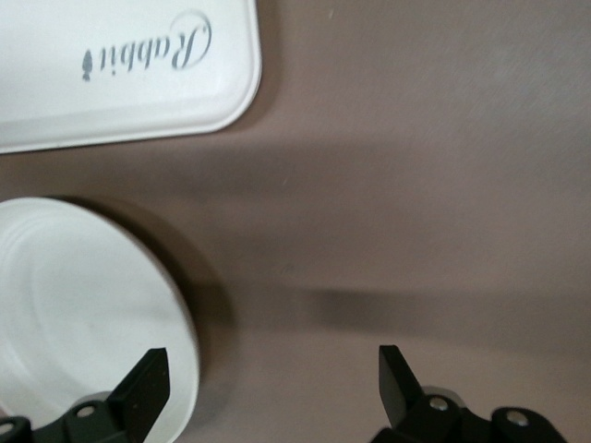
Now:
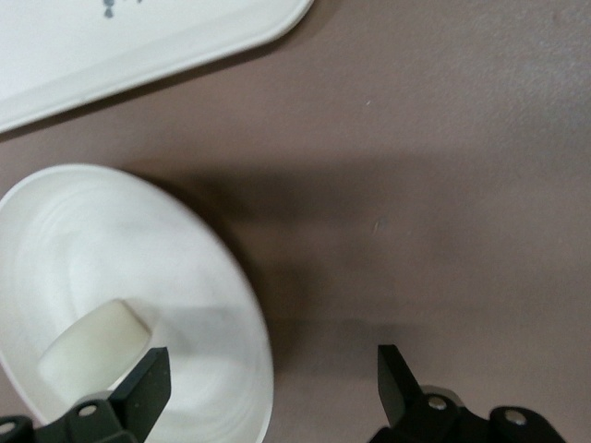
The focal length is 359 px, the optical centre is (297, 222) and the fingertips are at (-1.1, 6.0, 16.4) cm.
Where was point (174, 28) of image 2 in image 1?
[139, 99]
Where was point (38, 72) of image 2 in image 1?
[18, 109]
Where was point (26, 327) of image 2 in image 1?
out of view
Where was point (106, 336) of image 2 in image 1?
[68, 342]
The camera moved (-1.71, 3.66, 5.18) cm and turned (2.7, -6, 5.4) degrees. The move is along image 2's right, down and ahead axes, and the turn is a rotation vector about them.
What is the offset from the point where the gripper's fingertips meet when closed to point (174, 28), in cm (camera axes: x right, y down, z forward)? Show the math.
Match in image 1: (139, 99)
Lens distortion: small
With the camera's turn undone = (139, 99) rotated by (-2.7, 6, -5.4) degrees = (174, 135)
Disparity in y = 135 - 28 = 107 px
Pixels from centre = 135 - 222 = -87 px
Depth = (focal length * move down - pixels from centre * move ahead) / disparity = (359 * 3.66 - (-87) * 5.18) / 107 = (1313.94 - (-450.66)) / 107 = 1764.6 / 107 = 16.5 cm
Right of the camera ~ -5.7 cm
Down from the camera ~ -9.1 cm
Offset = (right, down, depth) - fingertips = (-5.7, -9.1, 16.5) - (-1.1, 6.0, 16.4) = (-4.6, -15.1, 0.1) cm
Is that point where the fingertips would close? no
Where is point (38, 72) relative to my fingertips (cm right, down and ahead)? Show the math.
Match in image 1: (18, 109)
Lens distortion: small
With the camera's turn undone = (18, 109) rotated by (-2.7, 6, -5.4) degrees = (69, 157)
Disparity in y = 157 - 72 = 85 px
Pixels from centre = 157 - 222 = -65 px
Depth = (focal length * move down - pixels from centre * move ahead) / disparity = (359 * 3.66 - (-65) * 5.18) / 85 = (1313.94 - (-336.7)) / 85 = 1650.64 / 85 = 19.4 cm
Right of the camera ~ -14.2 cm
Down from the camera ~ -8.3 cm
Offset = (right, down, depth) - fingertips = (-14.2, -8.3, 19.4) - (-1.1, 6.0, 16.4) = (-13.1, -14.3, 3.0) cm
Is that point where the fingertips would close? no
